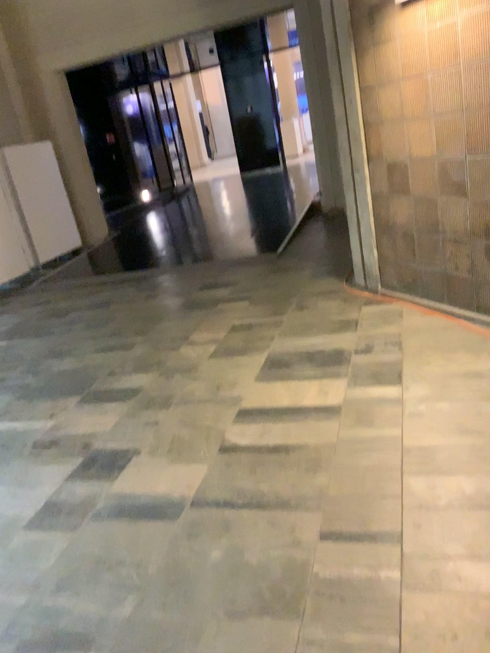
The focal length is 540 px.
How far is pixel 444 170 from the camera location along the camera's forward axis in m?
3.40

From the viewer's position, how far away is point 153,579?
201 centimetres

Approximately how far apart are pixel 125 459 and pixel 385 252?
2.55 m

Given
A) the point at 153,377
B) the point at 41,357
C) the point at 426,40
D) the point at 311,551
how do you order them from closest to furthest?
the point at 311,551 → the point at 426,40 → the point at 153,377 → the point at 41,357

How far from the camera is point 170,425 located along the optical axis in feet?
10.1

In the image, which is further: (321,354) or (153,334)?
(153,334)

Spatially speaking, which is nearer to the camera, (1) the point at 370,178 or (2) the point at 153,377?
(2) the point at 153,377

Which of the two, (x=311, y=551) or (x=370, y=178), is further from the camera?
(x=370, y=178)

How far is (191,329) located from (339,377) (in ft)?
5.58

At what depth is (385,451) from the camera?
246cm

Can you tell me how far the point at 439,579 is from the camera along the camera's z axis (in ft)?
5.80

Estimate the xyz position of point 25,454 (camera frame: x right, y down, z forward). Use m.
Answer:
(-1.25, 0.77, 3.12)

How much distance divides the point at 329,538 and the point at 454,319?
7.15 feet

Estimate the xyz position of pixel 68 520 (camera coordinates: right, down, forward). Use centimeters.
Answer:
(-79, 90, 244)

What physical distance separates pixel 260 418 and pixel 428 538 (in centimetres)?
120

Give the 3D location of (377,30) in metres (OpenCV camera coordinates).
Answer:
(0.89, -1.92, 3.62)

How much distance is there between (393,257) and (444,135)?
1.09 m

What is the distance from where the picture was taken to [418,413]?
2.71m

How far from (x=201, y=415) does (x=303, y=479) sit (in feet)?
2.97

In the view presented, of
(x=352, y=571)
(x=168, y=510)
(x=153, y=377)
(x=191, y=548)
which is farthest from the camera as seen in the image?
(x=153, y=377)

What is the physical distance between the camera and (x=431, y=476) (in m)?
2.24

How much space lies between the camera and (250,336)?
415 centimetres

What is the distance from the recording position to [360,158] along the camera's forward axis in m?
4.10
